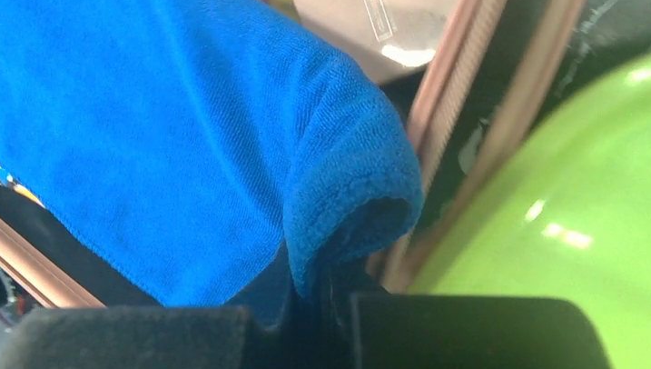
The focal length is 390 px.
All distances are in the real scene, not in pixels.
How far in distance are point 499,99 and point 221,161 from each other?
0.101 metres

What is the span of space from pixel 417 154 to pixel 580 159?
0.117 metres

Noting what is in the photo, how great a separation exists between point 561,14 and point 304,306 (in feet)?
0.352

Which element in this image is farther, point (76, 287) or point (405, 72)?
point (76, 287)

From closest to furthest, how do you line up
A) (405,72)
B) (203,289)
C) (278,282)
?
(278,282) → (405,72) → (203,289)

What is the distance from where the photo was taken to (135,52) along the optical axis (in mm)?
164

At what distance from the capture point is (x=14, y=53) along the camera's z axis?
19.6 centimetres

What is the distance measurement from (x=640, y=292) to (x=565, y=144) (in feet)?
0.421

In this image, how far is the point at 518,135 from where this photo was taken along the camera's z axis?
0.413ft

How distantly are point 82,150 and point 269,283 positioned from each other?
15.2 cm

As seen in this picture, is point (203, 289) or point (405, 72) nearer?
point (405, 72)

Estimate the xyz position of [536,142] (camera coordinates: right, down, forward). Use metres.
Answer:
(0.062, -0.012, 0.117)

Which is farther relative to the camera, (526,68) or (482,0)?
(526,68)

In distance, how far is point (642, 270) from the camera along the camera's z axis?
186 millimetres

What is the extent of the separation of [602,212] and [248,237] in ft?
0.539

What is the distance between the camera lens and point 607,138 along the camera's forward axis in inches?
6.82

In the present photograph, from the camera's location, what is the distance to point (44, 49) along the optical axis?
0.187 metres

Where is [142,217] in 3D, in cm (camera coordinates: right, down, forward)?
(-8.6, 1.5, 18.2)

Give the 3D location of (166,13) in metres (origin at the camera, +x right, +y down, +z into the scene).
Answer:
(-0.062, -0.067, 0.152)

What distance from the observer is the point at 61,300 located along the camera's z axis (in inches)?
9.72

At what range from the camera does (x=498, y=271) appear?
216 millimetres

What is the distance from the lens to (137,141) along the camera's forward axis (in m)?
0.175

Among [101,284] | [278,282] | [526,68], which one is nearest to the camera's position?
[278,282]
